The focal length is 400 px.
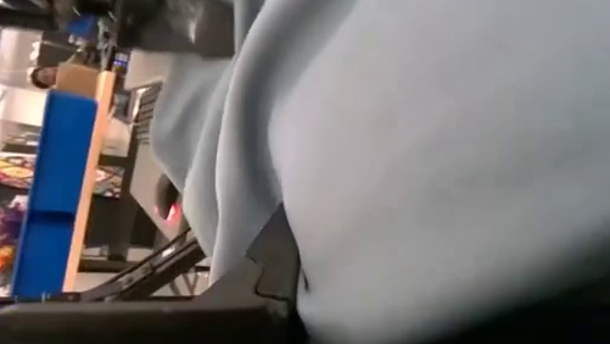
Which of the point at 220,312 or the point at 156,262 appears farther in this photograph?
the point at 156,262

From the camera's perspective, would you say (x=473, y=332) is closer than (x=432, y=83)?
Yes

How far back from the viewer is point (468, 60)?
0.071 m

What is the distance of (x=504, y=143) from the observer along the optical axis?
2.51 inches

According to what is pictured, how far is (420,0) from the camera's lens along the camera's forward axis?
0.083 m

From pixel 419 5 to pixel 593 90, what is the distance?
38mm

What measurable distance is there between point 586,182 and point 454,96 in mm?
23

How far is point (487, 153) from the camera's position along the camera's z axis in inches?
2.55

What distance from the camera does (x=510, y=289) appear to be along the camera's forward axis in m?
0.058

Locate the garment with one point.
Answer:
(365, 215)

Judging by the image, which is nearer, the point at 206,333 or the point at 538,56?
the point at 206,333

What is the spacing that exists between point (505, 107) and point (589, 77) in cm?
1.1

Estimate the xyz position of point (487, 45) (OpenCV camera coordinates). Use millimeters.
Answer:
(32, -22, 69)

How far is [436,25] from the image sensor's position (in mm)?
78

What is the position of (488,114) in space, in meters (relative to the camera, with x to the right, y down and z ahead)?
(0.030, -0.010, 0.066)

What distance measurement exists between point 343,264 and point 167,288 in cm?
41.5

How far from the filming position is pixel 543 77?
6.3 cm

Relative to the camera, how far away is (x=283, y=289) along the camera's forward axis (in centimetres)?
6.2
